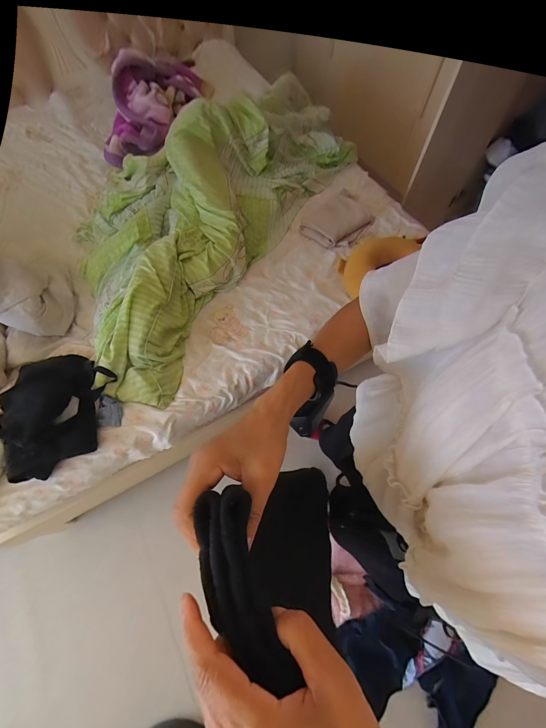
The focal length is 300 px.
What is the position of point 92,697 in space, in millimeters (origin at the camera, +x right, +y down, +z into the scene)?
(-1055, 1951, 1736)

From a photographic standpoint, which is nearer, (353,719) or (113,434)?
(353,719)

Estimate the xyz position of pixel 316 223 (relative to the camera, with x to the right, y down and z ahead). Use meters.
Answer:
(0.158, -0.516, 1.089)

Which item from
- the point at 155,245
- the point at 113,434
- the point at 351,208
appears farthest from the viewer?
the point at 351,208

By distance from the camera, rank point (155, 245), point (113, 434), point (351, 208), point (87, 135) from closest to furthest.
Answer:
point (113, 434) → point (155, 245) → point (351, 208) → point (87, 135)

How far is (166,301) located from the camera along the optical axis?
0.882 metres

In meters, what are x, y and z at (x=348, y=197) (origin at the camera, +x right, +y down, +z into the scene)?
(0.292, -0.648, 1.157)

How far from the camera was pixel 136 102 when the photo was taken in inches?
48.25

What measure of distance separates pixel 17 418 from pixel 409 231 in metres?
1.378

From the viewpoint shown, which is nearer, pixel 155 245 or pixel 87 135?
pixel 155 245

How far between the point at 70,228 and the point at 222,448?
1304mm

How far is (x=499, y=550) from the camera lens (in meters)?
0.192

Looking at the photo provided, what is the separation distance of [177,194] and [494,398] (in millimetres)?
1139

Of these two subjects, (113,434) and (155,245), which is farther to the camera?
(155,245)

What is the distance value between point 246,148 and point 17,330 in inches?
37.83

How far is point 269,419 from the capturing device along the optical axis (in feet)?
0.839

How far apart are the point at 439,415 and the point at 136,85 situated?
1.748 m

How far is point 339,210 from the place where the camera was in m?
1.022

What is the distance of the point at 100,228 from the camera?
1057 mm

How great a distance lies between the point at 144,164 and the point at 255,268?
536mm

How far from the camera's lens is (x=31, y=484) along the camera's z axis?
743 millimetres

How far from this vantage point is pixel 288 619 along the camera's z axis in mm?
183

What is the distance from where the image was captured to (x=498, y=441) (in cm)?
20.4
